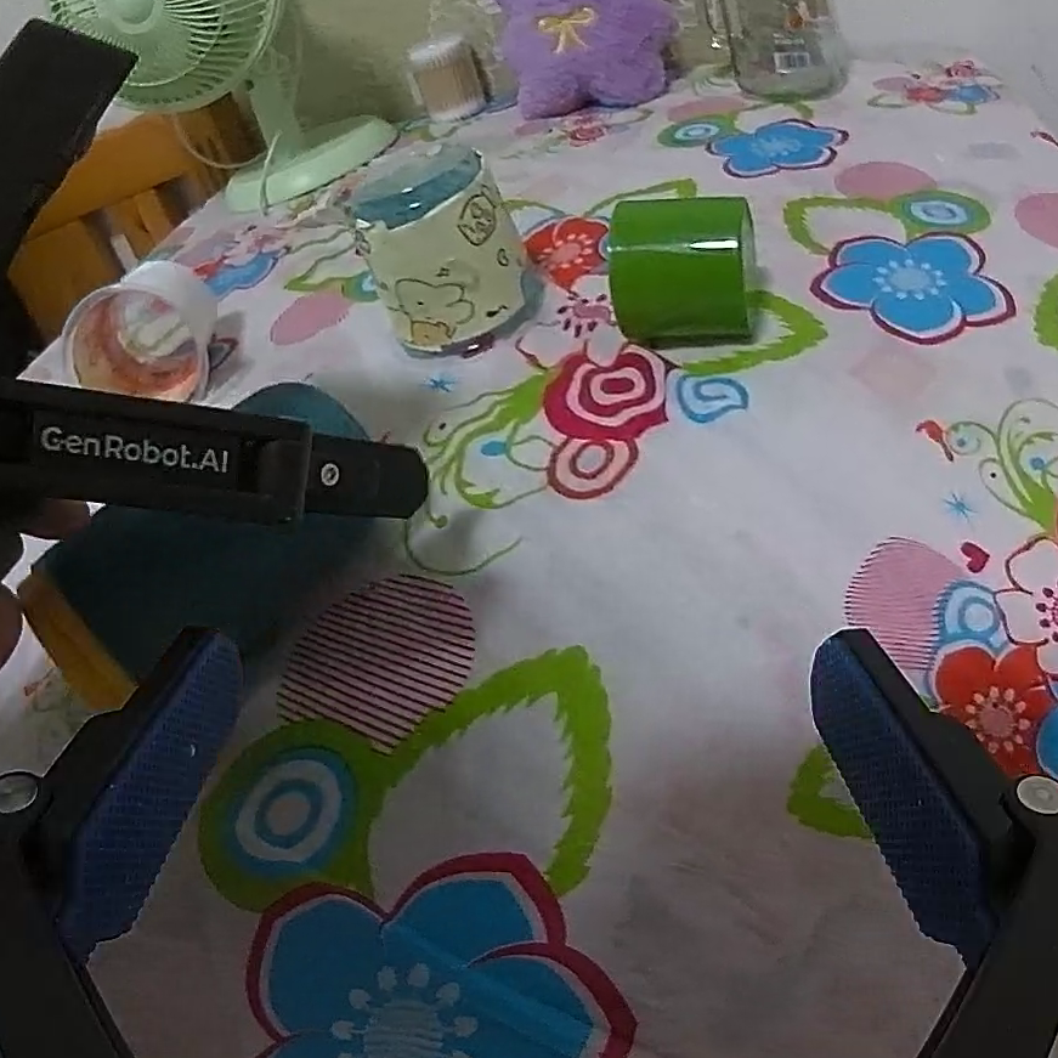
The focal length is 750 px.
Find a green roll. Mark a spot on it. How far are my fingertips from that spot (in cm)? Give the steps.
Where the fingertips would meet: at (530, 634), depth ≈ 12.9 cm
Green roll: at (675, 258), depth ≈ 24.3 cm
Ahead = object depth − fingertip depth = 24.3 − 12.9 = 11.4 cm
Right of the fingertips ≈ 5.0 cm
Down from the fingertips ≈ -9.4 cm
Total distance = √(ahead² + right² + down²) = √(11.4² + 5.0² + (-9.4)²) = 15.6 cm
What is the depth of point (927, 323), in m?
0.241
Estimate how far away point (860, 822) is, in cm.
12.6
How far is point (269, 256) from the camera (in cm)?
49.1
